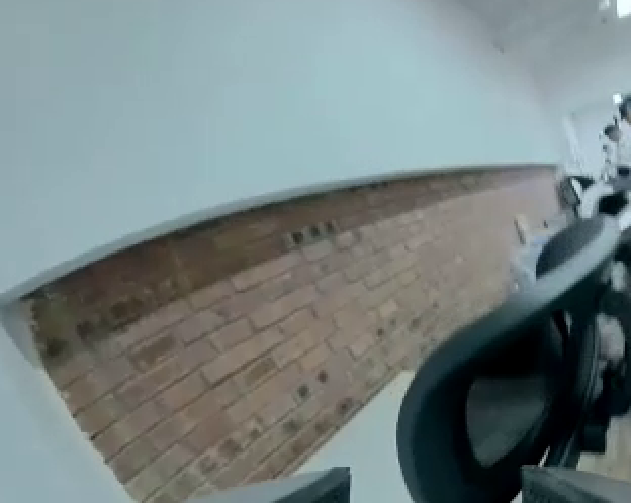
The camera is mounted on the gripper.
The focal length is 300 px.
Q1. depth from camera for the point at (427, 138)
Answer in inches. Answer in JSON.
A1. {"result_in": 57.1}

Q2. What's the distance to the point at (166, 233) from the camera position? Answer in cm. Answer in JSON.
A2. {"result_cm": 76.5}

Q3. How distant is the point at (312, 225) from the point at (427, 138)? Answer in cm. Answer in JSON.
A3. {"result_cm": 82.3}

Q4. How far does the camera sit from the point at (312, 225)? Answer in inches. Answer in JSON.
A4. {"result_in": 41.5}

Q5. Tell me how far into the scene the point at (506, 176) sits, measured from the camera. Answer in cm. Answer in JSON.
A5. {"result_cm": 227.6}

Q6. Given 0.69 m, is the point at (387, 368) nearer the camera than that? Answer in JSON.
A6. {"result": false}

